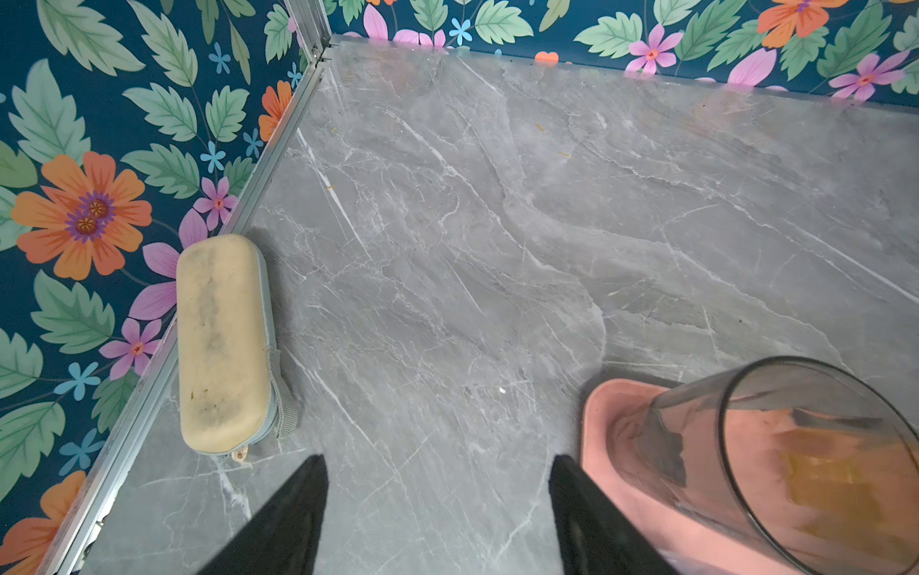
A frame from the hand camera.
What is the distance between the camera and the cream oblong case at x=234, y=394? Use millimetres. around 248 millimetres
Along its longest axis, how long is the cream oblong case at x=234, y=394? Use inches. around 6.8 inches
